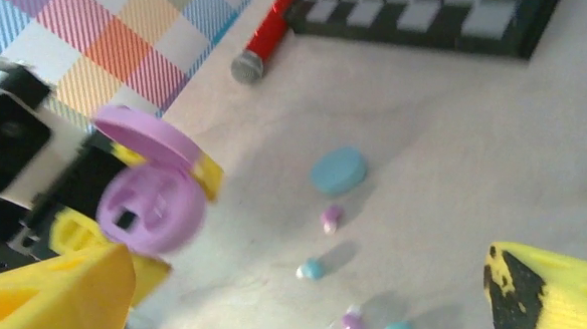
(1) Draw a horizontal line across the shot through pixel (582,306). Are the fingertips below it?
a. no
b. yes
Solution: a
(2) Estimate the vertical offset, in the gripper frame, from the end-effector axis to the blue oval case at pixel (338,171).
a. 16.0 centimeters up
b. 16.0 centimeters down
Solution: b
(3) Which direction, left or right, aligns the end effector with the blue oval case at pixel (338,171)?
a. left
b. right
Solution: b
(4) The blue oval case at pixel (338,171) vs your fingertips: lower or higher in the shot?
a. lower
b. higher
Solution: b
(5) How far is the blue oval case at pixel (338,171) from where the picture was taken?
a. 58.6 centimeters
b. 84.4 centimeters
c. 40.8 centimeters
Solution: c
